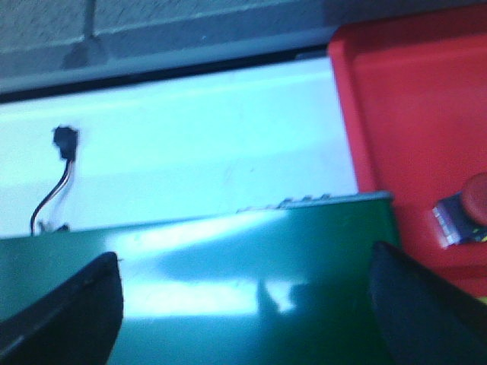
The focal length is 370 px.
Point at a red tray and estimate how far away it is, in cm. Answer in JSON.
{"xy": [411, 113], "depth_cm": 34.4}
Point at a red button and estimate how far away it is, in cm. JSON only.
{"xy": [477, 196], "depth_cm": 24.1}
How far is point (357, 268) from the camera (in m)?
0.251
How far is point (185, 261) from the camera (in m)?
0.273
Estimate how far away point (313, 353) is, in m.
0.240
